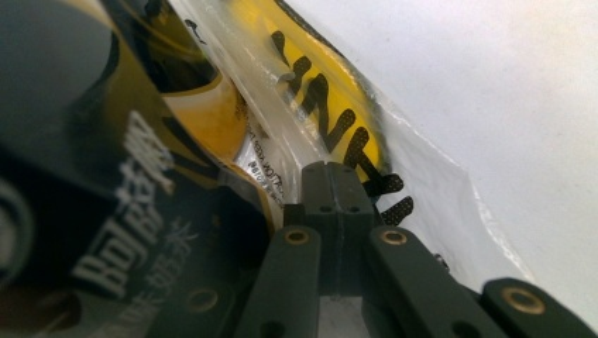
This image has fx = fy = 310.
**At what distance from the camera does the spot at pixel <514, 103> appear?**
around 4.6 inches

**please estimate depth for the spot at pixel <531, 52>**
around 4.9 inches

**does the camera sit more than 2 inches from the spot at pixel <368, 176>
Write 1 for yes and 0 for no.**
1

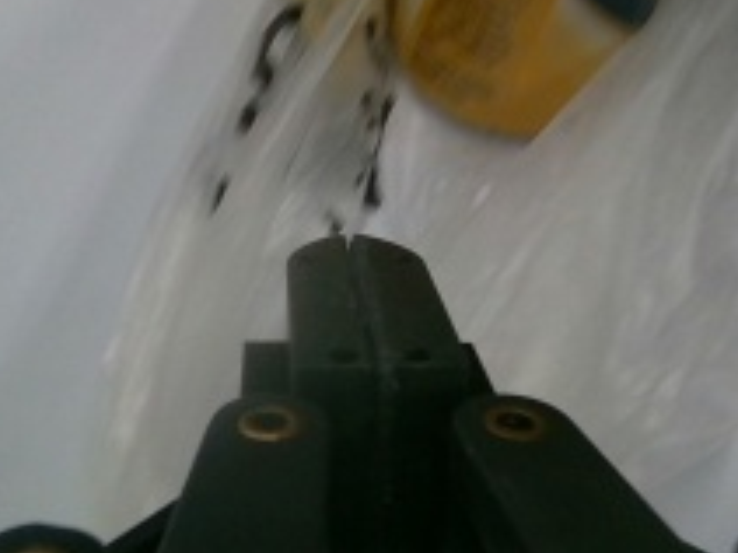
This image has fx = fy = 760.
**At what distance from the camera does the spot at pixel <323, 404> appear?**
around 3.2 inches

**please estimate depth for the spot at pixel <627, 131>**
around 7.7 inches

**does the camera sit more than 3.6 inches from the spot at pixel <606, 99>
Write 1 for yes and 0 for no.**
1

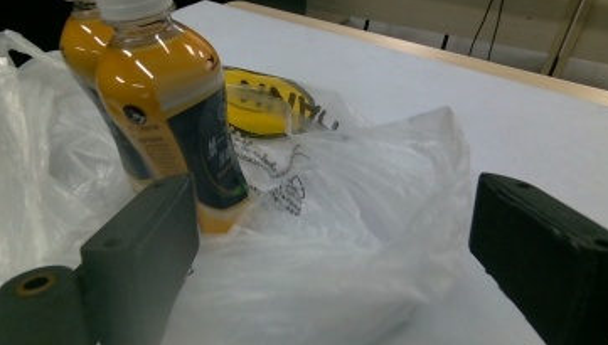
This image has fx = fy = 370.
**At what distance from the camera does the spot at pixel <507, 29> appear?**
around 53.9 inches

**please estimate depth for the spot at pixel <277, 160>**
around 11.1 inches

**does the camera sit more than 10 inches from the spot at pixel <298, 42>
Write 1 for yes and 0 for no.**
1

